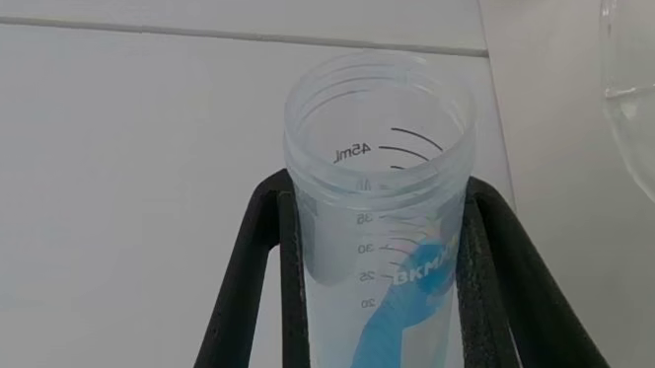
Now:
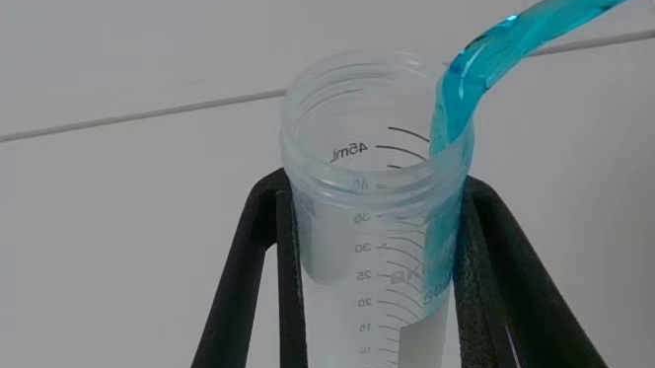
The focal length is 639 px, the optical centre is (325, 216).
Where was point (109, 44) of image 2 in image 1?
out of view
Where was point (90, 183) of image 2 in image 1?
out of view
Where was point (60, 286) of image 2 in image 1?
out of view
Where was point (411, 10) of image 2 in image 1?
out of view
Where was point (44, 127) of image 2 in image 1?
out of view
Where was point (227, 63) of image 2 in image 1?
out of view
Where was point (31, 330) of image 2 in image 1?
out of view
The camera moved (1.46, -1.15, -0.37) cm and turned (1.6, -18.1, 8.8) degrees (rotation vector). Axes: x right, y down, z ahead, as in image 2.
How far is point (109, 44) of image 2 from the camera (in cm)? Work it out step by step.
In image 1: out of view, so can't triangulate
Depth ≈ 44.8 cm
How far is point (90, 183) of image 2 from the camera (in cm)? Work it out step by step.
In image 1: out of view, so can't triangulate
Depth ≈ 41.0 cm
